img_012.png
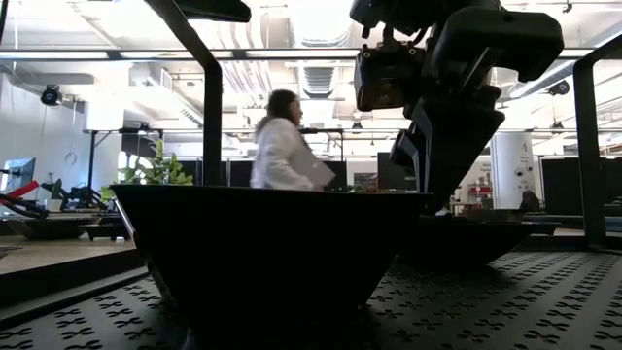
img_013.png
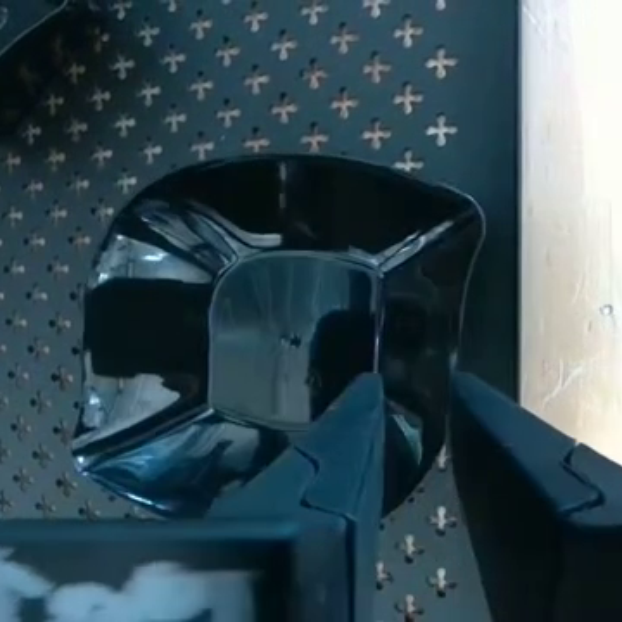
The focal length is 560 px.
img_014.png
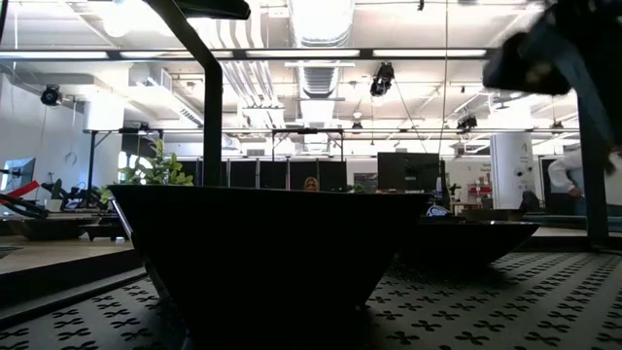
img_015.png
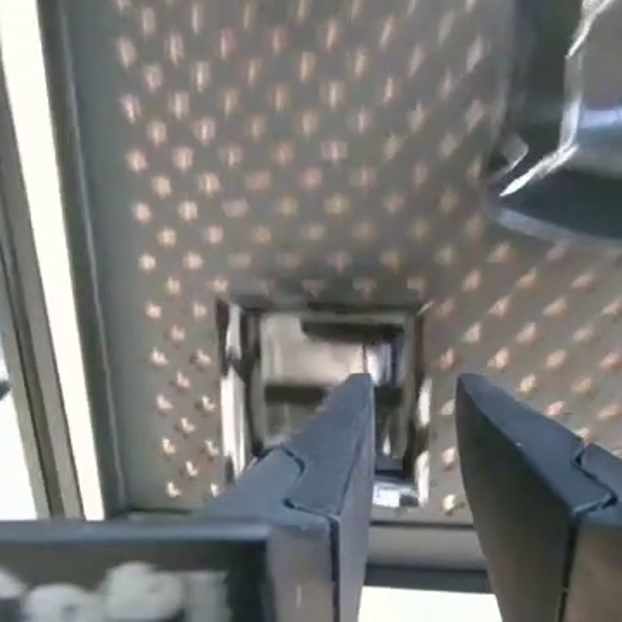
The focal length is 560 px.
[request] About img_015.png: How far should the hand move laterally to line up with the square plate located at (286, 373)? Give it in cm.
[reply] 4.0 cm left
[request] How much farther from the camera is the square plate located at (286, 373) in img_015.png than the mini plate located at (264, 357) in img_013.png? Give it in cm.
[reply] 3.8 cm
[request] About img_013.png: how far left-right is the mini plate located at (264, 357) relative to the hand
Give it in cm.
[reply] 3.9 cm left
